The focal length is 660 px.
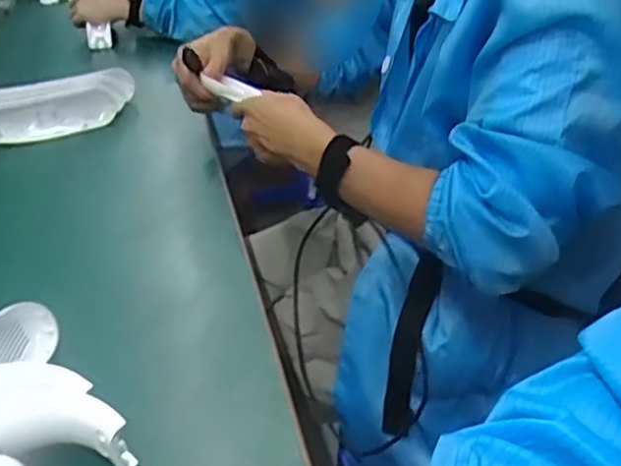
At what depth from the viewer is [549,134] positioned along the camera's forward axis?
53.7cm

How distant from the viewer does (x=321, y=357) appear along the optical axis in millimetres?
839

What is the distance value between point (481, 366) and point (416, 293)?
13.5cm

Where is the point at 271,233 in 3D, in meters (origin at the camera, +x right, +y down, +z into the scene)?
(-0.051, 0.001, 0.875)

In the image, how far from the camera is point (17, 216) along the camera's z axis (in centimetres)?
92.5

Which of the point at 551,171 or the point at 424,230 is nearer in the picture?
the point at 551,171

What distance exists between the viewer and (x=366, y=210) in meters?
0.653

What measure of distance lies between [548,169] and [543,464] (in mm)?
309

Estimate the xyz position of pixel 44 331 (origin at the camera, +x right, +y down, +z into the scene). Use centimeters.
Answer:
(-19.9, 7.4, 49.8)

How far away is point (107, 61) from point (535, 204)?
1026 mm

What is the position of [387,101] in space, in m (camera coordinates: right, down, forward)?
(0.096, -0.164, 0.825)

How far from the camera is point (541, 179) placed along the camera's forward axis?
0.536 metres

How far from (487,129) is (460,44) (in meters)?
0.076

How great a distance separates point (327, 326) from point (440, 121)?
1.040 ft

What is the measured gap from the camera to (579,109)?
21.06 inches

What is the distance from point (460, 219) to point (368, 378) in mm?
290

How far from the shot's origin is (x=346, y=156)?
2.107ft

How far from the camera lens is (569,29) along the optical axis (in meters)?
0.512

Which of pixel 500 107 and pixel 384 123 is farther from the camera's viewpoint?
pixel 384 123

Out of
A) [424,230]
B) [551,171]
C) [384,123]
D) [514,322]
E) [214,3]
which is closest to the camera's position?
[551,171]

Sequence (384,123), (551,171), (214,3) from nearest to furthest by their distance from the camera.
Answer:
(551,171), (384,123), (214,3)

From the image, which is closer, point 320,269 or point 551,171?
point 551,171

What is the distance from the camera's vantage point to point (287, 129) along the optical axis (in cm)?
68.9
